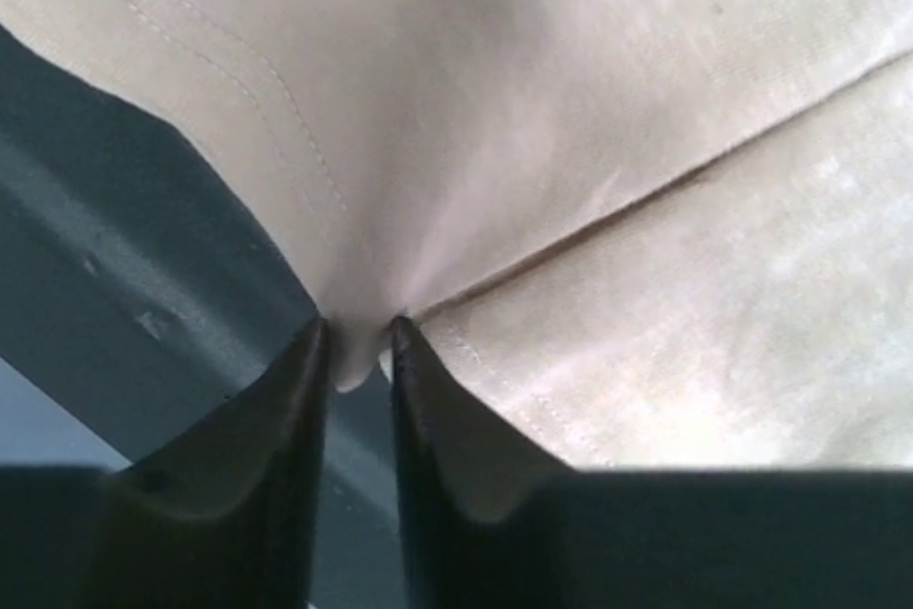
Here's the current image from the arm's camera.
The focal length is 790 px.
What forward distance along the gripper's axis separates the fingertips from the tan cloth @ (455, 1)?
22 millimetres.
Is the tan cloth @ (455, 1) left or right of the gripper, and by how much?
15 millimetres to the right.
